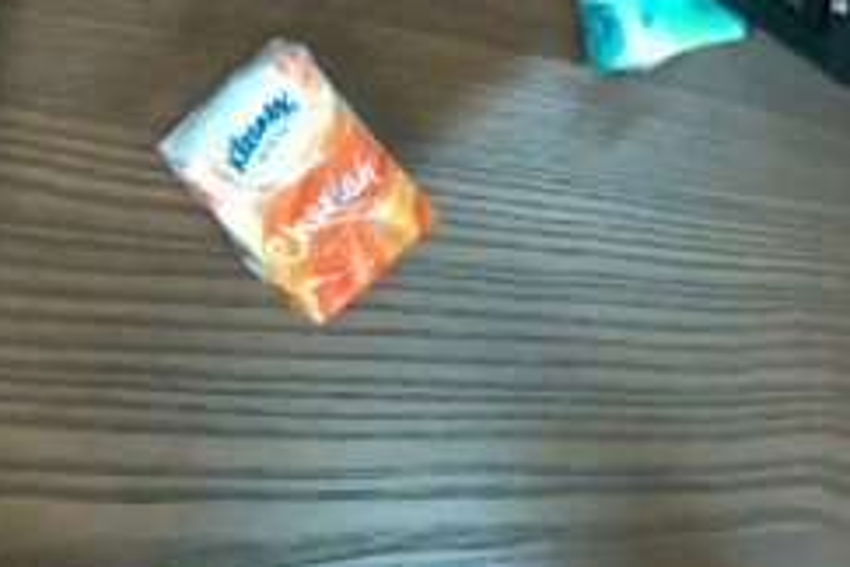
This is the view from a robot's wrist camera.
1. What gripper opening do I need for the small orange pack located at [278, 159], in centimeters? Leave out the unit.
5.1
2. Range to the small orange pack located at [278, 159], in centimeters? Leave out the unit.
32.8
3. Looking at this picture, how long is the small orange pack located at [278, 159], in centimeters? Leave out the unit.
7.4
